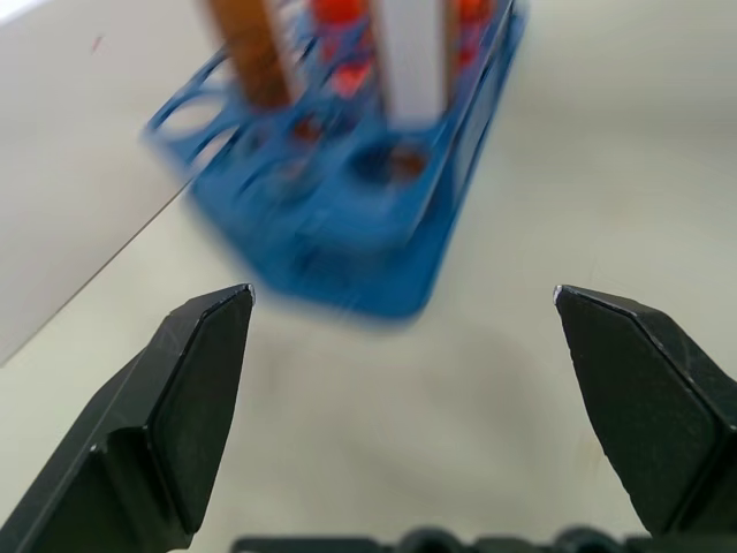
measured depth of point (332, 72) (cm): 20.1
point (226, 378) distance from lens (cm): 8.5
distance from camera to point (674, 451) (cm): 6.7
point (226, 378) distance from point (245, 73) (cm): 13.5
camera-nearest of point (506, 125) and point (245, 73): point (245, 73)
